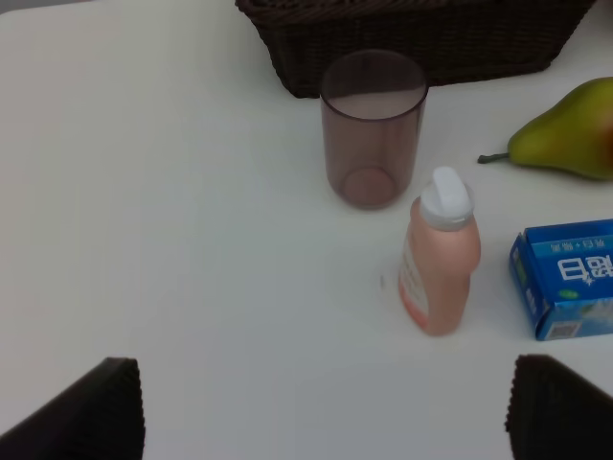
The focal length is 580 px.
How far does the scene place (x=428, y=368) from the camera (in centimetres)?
30.1

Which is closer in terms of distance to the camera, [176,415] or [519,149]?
[176,415]

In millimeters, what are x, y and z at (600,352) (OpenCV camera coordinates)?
(151, 65, 303)

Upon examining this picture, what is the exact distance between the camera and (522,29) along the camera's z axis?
0.383 m

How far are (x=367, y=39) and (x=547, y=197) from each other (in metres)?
0.150

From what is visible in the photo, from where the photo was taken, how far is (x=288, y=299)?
32.5 cm

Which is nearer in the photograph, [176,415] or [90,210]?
[176,415]

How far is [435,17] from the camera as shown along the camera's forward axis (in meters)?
0.364

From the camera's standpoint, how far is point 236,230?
35.3 cm

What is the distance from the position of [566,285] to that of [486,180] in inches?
4.12

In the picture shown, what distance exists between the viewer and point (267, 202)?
1.197ft

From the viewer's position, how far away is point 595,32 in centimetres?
44.9

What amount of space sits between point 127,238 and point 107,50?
183 millimetres

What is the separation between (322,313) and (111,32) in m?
0.302

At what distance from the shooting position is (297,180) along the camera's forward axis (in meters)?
0.374

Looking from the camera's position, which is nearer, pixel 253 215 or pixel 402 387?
pixel 402 387

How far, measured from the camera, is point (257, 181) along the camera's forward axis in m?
0.375

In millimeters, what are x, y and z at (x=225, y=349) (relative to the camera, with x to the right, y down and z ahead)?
(-42, 65, 310)

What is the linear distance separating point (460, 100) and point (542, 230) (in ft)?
0.468

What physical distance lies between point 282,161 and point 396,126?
0.353ft

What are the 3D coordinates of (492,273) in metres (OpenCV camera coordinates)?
(0.106, 0.027, 0.331)
